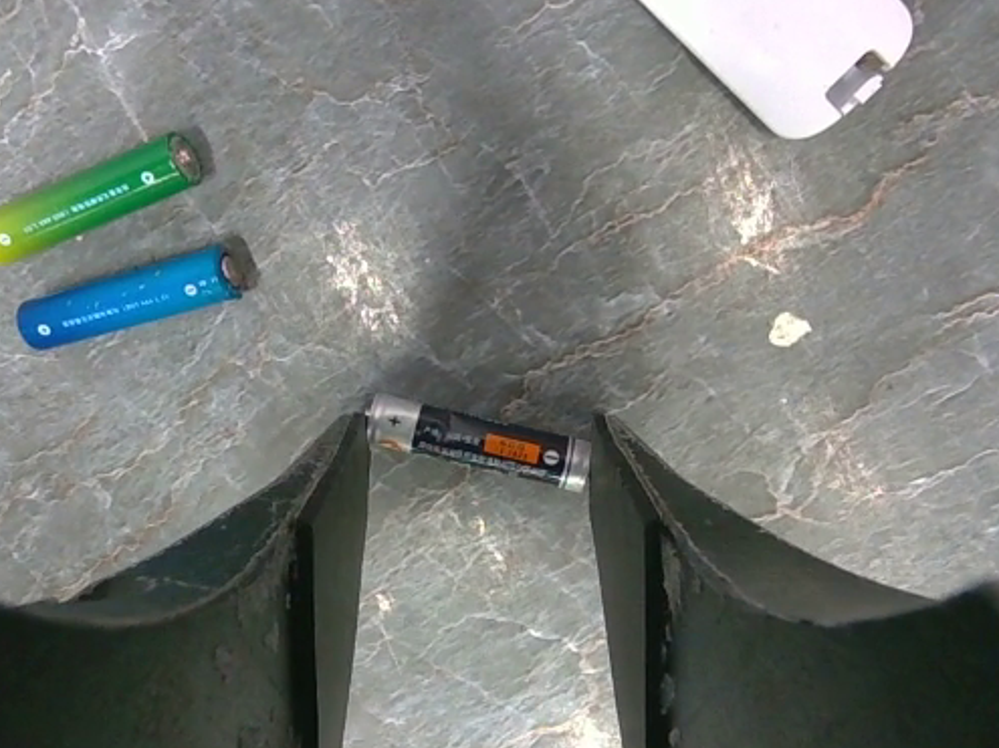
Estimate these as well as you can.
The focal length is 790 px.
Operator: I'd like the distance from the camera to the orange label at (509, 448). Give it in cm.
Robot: 14.9 cm.
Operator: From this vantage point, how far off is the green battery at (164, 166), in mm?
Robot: 137 mm.
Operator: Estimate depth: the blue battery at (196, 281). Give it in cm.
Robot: 14.1 cm.
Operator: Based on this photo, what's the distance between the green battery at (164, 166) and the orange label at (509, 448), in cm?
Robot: 8.0 cm.
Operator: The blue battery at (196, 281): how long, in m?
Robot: 0.044 m.
